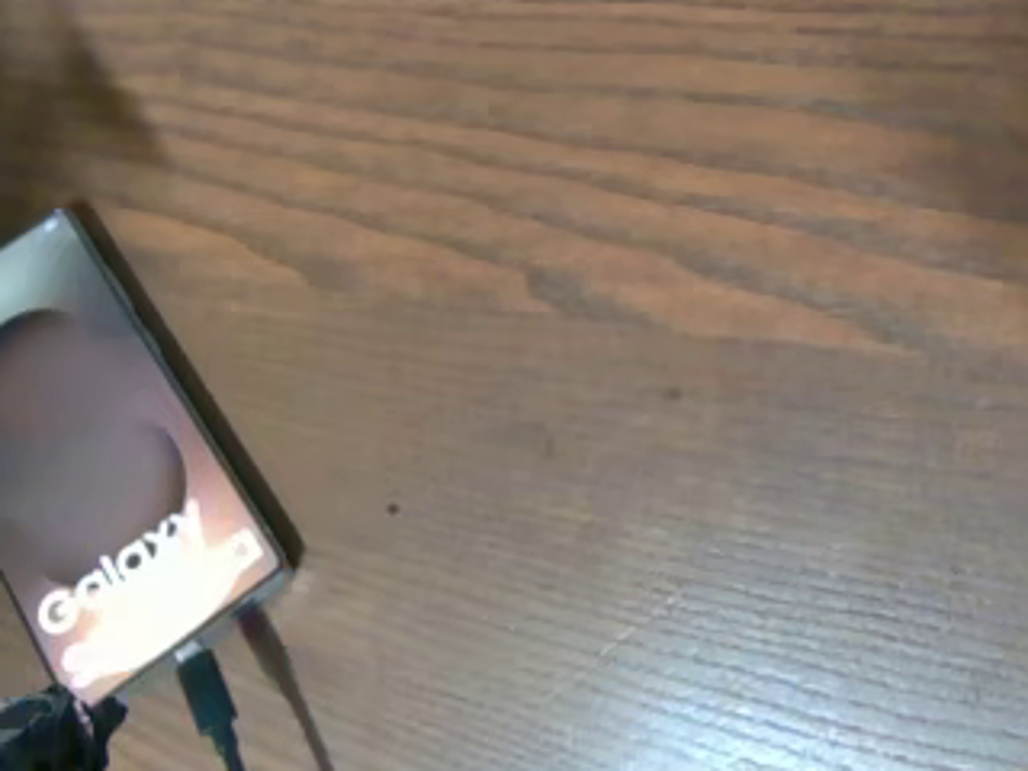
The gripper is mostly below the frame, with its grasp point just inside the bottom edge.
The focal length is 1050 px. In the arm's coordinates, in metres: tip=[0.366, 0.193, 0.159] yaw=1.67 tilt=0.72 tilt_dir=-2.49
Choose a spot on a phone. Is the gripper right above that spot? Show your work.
Phone: at (101, 486)
Going straight down, the gripper lands at: (879, 627)
Offset right in the image ≈ -0.245 m
Offset up in the image ≈ 0.037 m
Image right, in the arm's axes = (cos(yaw), sin(yaw)) = (cos(1.67), sin(1.67)) = (-0.099, 0.995)
Image up, in the arm's axes = (-sin(yaw), cos(yaw)) = (-0.995, -0.099)
Move = offset right × image right + offset up × image up = -0.245 × (-0.099, 0.995) + 0.037 × (-0.995, -0.099) = (-0.013, -0.247) m
New position = tip + move = (0.366, 0.193) + (-0.013, -0.247) = (0.353, -0.054) m
Distance to move = √((-0.013)² + (-0.247)²) = 0.247 m
Lined up (within 0.02 m)? 0.247 ≥ 0.02, so no
